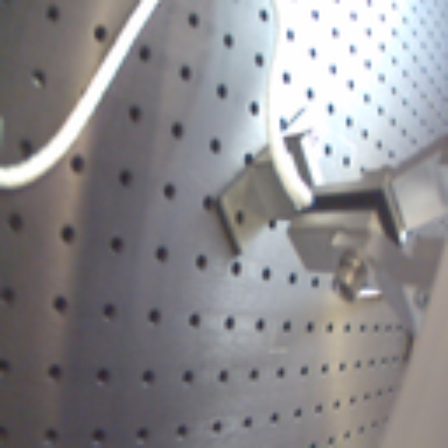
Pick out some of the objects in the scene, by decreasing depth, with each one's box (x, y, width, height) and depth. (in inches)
1. metal bracket: [217, 150, 81, 102], 8.8 in
2. white cable: [0, 0, 161, 189], 5.5 in

